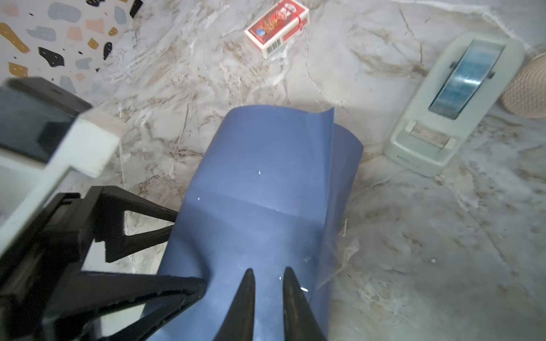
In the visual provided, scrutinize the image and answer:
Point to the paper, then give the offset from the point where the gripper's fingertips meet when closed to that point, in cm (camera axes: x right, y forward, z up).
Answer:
[259, 177], offset (-0.6, 5.5, 4.4)

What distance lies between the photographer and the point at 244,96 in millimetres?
292

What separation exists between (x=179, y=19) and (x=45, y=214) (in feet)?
1.492

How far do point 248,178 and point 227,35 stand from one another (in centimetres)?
31.8

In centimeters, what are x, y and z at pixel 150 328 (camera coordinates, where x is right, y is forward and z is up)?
(-7.6, 12.2, -9.6)

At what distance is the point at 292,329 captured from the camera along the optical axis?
0.200 feet

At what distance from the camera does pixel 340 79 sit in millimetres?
251

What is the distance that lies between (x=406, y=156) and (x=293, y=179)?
12.2 cm

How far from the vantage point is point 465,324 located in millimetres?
147

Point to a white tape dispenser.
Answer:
(452, 103)

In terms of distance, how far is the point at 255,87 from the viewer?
0.291m

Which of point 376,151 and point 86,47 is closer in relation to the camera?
point 376,151

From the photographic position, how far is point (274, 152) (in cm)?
14.9

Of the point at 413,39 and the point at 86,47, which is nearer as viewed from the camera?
the point at 413,39

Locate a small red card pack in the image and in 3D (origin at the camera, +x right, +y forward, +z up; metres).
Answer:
[277, 26], at (0.012, 0.292, 0.203)

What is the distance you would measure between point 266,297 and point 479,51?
237 mm

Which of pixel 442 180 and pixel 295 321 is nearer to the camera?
pixel 295 321

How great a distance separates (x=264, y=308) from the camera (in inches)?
4.92

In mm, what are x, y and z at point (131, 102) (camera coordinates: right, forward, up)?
(-273, 378, 123)

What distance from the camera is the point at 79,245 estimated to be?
0.399 feet
